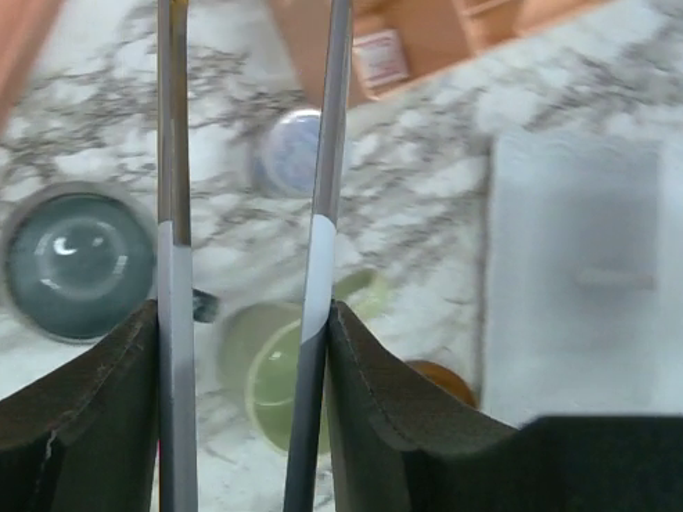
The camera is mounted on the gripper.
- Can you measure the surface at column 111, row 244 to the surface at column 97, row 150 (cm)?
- That's roughly 6.3 cm.
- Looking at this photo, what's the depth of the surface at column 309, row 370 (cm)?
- I'd say 12.6 cm.
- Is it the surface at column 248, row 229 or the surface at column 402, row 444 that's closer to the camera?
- The surface at column 402, row 444.
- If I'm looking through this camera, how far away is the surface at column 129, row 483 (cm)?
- Approximately 9.3 cm.
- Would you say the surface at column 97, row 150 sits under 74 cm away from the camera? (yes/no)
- yes
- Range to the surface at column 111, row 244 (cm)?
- It's about 37.8 cm away.
